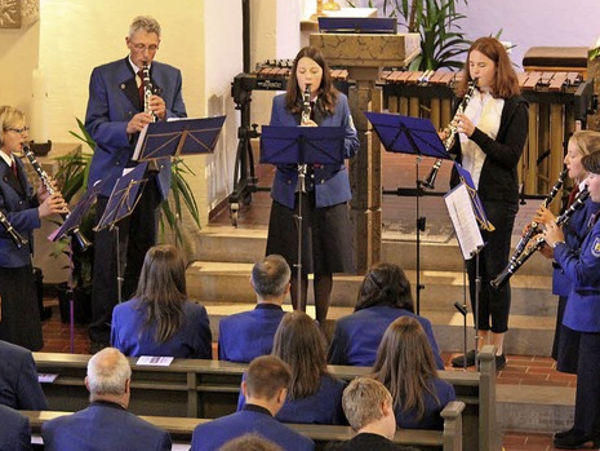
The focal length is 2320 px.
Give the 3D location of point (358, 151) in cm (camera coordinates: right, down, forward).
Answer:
(35, -44, 1382)

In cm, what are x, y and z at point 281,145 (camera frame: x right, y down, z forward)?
(-9, -40, 1164)

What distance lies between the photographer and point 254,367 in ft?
25.8

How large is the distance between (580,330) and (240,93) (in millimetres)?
5816

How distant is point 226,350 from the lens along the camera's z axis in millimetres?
9808

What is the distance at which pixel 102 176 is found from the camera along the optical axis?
13.1m

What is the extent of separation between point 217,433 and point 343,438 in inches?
29.5

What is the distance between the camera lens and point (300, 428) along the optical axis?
8.63m

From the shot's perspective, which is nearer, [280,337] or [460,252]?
[280,337]

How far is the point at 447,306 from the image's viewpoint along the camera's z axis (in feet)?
46.3

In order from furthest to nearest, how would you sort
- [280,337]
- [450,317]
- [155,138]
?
[450,317]
[155,138]
[280,337]

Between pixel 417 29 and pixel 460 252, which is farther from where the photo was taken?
pixel 417 29

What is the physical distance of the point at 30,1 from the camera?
15.1 meters

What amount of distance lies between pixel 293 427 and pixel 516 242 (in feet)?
20.9

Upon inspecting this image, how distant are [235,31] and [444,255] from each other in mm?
2948

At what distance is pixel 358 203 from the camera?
1416 centimetres

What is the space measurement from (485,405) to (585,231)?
1.47m

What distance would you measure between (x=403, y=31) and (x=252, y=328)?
14293 mm

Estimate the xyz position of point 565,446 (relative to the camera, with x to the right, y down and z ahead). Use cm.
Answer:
(133, 110, 1157)

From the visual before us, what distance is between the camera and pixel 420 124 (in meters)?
11.3

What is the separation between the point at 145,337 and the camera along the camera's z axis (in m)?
10.0

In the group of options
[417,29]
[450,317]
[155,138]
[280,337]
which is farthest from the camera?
[417,29]

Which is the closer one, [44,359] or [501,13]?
[44,359]
